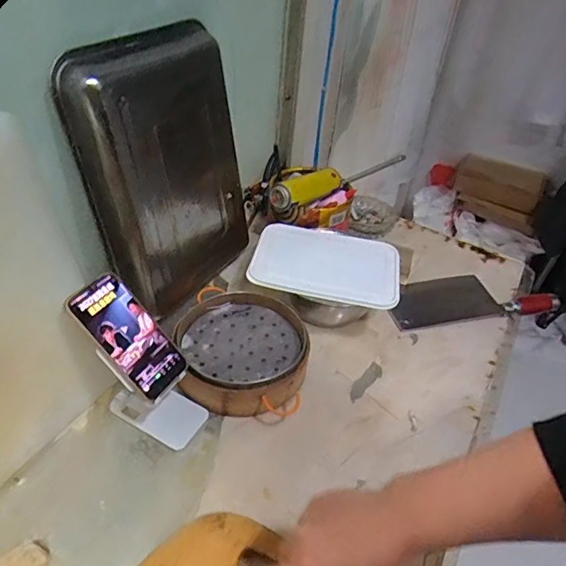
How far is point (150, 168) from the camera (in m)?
0.659
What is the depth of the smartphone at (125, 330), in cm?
55.8
